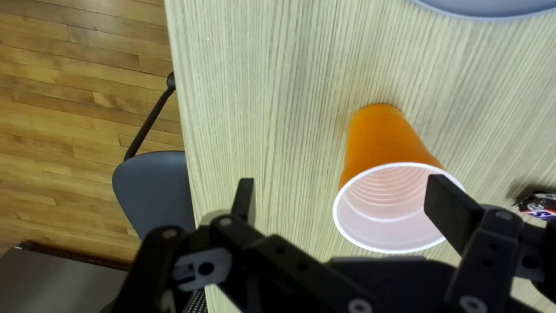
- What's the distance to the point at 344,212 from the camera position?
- 24.6 cm
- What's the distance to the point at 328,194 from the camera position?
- 38.0 cm
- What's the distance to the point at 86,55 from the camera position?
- 113.3 cm
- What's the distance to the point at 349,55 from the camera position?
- 28.6 cm
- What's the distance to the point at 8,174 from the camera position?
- 154.8 cm
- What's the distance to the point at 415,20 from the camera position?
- 26.3 cm
